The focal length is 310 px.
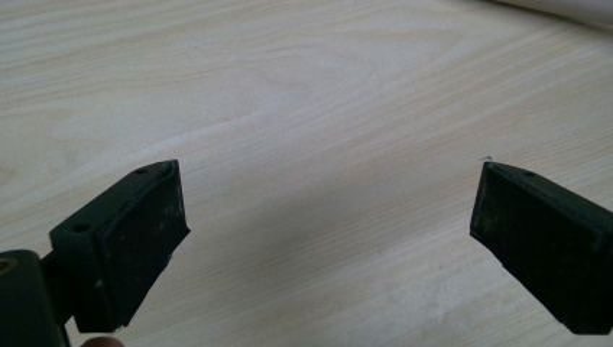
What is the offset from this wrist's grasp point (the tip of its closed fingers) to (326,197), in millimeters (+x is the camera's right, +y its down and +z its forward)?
(0, 10, 44)

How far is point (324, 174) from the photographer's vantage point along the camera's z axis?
0.158m

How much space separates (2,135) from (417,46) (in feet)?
0.717

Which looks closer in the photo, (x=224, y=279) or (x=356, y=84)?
(x=224, y=279)

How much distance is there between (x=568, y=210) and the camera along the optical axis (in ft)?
0.218

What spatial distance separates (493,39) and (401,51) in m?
0.059

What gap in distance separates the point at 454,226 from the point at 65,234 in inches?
6.14

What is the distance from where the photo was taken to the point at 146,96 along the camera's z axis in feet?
0.525

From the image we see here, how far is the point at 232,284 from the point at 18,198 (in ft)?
0.349

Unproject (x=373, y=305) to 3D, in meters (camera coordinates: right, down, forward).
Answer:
(0.031, 0.061, 0.146)

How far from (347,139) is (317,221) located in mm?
46

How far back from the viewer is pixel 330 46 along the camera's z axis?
0.175m

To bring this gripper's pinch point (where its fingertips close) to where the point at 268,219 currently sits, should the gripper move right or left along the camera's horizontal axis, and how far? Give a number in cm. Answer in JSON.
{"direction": "left", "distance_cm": 2.8}

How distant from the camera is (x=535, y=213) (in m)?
0.074

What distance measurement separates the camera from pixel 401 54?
0.584 ft

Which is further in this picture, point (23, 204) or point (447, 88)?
point (447, 88)

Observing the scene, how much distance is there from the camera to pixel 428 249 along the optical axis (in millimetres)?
154

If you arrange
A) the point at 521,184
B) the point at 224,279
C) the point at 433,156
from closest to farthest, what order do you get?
the point at 521,184 → the point at 224,279 → the point at 433,156

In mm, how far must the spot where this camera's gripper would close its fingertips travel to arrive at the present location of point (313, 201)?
45

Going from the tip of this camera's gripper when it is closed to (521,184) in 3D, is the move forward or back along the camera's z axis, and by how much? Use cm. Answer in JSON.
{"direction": "back", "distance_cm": 3.4}

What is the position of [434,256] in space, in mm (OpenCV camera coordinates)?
(62, 41, 153)

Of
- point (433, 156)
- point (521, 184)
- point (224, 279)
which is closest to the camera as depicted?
point (521, 184)

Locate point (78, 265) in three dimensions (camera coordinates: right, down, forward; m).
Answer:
(-0.045, 0.018, 0.062)

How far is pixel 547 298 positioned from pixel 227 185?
12.6 centimetres

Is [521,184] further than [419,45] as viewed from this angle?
No

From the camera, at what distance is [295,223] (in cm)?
15.1

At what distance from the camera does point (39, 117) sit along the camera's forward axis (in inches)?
6.02
